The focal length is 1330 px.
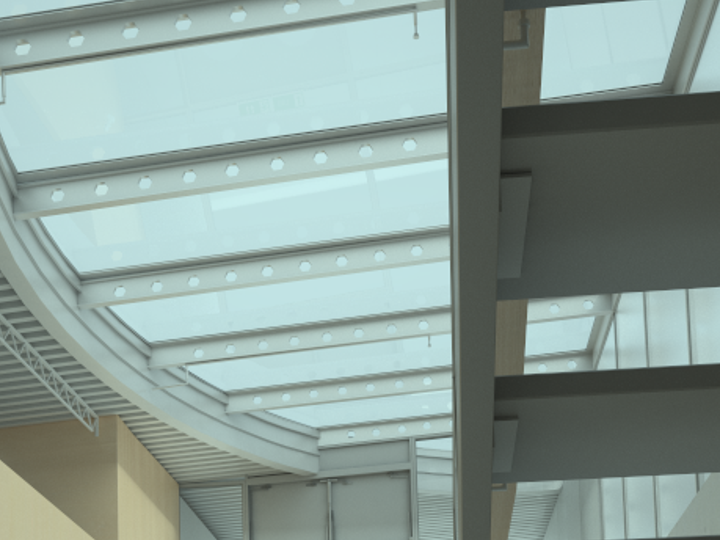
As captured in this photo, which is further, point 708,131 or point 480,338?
point 480,338

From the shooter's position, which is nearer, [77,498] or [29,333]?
[29,333]

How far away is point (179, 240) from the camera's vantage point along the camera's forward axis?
10.9m

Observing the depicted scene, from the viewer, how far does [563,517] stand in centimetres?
1540

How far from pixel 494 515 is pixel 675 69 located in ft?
19.0

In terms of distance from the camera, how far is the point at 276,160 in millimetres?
9904

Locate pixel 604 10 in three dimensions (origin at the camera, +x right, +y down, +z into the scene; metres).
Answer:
(1.42, -1.42, 8.72)

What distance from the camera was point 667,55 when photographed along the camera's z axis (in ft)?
30.4

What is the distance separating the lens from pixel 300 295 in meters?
12.2

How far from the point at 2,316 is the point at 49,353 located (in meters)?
0.96

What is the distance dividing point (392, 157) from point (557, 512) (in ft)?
23.1

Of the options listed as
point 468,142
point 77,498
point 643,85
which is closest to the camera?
point 468,142

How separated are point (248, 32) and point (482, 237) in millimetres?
6442

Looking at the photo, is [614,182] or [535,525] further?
[535,525]

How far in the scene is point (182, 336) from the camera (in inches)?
503

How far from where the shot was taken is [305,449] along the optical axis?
1569cm

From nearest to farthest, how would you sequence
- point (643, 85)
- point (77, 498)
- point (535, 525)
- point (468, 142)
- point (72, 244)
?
point (468, 142) < point (643, 85) < point (72, 244) < point (77, 498) < point (535, 525)

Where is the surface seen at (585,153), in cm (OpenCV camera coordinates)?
(27, -13, 176)

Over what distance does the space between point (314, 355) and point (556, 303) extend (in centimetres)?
245

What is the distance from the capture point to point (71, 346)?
1113cm

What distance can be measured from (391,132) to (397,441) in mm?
6852

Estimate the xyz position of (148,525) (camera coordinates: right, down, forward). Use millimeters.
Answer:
(-2236, 2577, 13981)

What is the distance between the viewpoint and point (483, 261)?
1793mm
